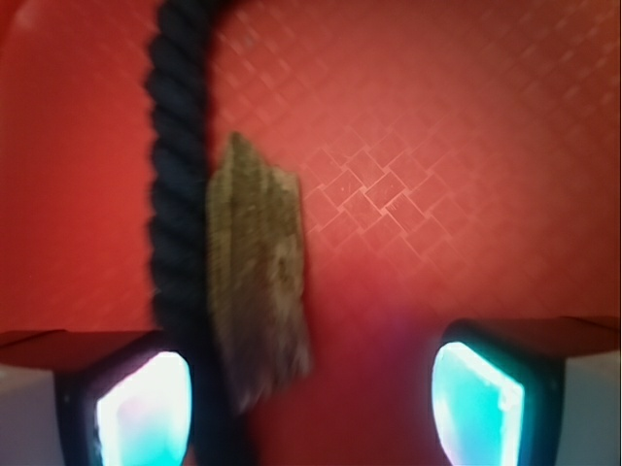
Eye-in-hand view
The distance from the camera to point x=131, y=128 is 4.4 in.
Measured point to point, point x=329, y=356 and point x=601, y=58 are 5.0 in apart.
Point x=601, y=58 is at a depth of 3.4 in.
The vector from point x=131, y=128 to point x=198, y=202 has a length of 1.8 in.
